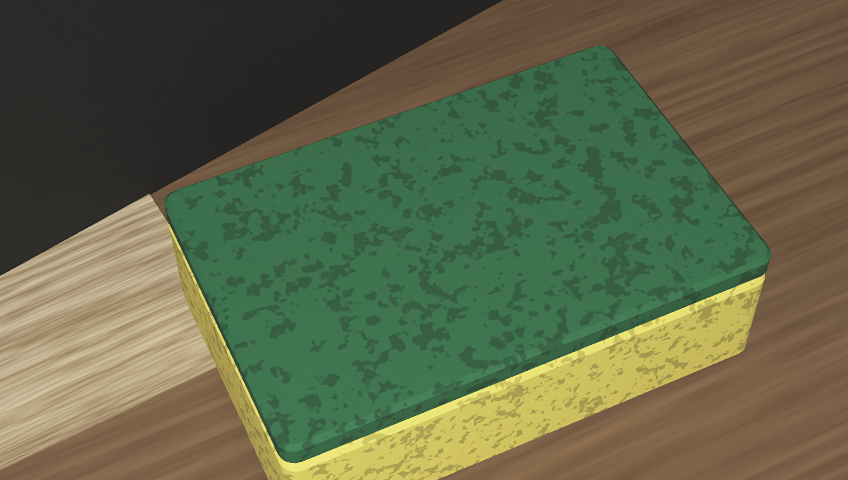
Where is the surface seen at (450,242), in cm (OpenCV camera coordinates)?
(0.5, 0.0, 29.2)

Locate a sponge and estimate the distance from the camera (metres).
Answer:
(464,274), 0.286 metres

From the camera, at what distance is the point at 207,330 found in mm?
304

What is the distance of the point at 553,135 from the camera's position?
309mm

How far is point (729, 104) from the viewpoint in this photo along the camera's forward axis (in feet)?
1.19

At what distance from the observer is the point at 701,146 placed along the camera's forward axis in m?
0.35

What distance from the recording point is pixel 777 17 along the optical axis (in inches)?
15.03

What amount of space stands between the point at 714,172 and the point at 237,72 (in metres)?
0.11

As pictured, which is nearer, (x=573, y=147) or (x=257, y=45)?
(x=573, y=147)

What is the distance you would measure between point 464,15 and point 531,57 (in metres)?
0.02

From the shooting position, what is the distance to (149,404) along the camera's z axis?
1.012 feet

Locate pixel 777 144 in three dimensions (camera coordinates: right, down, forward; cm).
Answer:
(8.5, -2.3, 35.4)

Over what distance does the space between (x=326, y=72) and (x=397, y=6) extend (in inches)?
0.93

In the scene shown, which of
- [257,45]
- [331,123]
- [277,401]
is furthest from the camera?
[331,123]

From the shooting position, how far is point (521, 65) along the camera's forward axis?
37.1cm

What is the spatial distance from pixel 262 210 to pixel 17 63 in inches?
2.23

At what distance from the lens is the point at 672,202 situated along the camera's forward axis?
0.977 ft

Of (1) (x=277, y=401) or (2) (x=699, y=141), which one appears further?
(2) (x=699, y=141)
